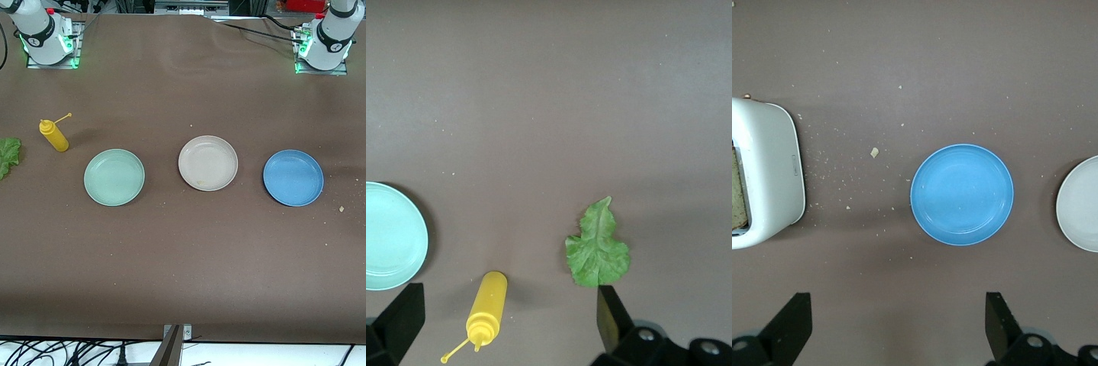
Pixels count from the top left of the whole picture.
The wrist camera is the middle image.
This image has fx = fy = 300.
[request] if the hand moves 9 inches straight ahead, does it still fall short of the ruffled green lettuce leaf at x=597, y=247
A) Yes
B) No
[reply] A
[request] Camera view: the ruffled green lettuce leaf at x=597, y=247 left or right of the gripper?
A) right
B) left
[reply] A
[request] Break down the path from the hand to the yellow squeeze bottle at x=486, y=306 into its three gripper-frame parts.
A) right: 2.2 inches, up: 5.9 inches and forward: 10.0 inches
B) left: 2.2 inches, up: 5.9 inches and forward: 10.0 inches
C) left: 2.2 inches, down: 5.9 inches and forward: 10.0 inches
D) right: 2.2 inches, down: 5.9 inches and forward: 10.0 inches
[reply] C
